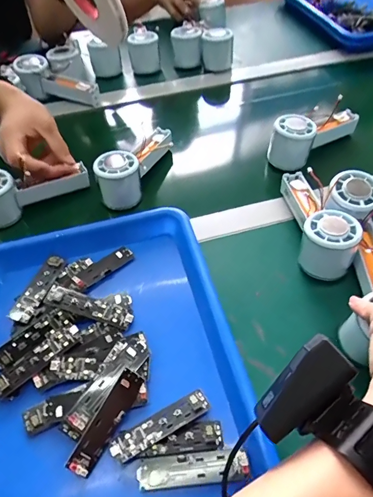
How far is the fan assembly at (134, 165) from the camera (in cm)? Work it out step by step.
Edge pixels: (96, 181), (173, 144)
Physical size ≈ 11.8 cm
Size in pixels = √((173 - 96)² + (181 - 144)²) = 85 px
Focal length ≈ 380 px
Depth = focal length × physical size / size in pixels = 380 × 11.8 / 85 = 52.8 cm
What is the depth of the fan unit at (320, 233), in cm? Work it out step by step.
Edge pixels: (299, 171), (327, 281)
Physical size ≈ 13.4 cm
Size in pixels = √((327 - 299)² + (281 - 171)²) = 114 px
Depth = focal length × physical size / size in pixels = 380 × 13.4 / 114 = 44.7 cm
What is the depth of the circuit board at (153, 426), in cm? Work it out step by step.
Edge pixels: (111, 455), (207, 400)
Physical size ≈ 9.8 cm
Size in pixels = √((207 - 111)² + (455 - 400)²) = 111 px
Depth = focal length × physical size / size in pixels = 380 × 9.8 / 111 = 33.5 cm
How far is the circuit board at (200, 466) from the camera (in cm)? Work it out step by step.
Edge pixels: (136, 474), (248, 461)
Physical size ≈ 9.5 cm
Size in pixels = √((248 - 136)² + (474 - 461)²) = 113 px
Depth = focal length × physical size / size in pixels = 380 × 9.5 / 113 = 31.9 cm
